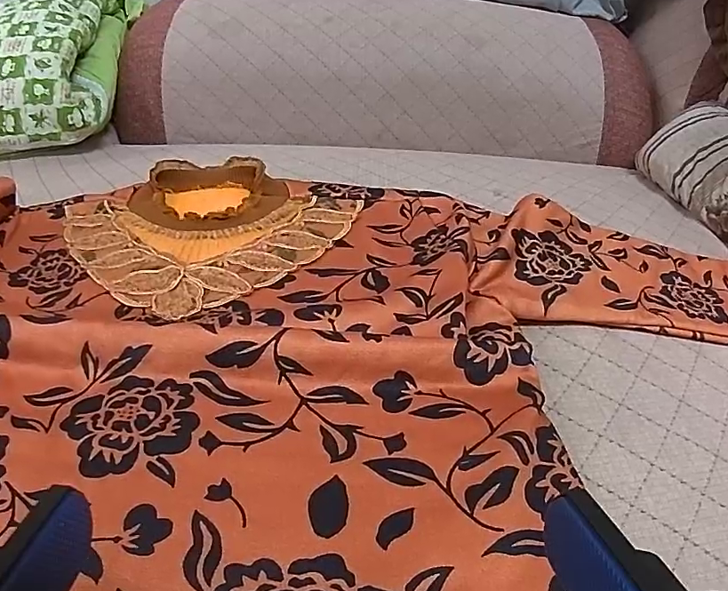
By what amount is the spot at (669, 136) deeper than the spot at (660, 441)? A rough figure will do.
37 cm.
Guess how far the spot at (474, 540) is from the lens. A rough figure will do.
20 cm.
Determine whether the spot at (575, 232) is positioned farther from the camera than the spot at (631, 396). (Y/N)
Y.
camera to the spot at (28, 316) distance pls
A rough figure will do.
28 cm.
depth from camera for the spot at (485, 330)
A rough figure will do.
32 cm.
